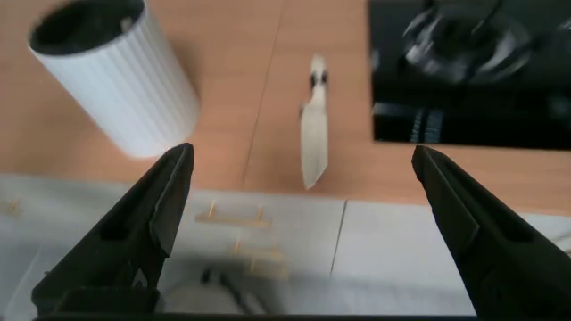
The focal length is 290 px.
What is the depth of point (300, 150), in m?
0.46
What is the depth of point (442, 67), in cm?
50.6
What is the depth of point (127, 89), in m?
0.37
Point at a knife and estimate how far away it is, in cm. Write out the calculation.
Location: (313, 133)
Endpoints: (300, 122), (327, 122)
Apparent span = 327 − 300 = 27 px
Actual span ≈ 4.4 cm
Depth = focal length × actual span / apparent span = 290 × 4.4 / 27 = 47.3 cm
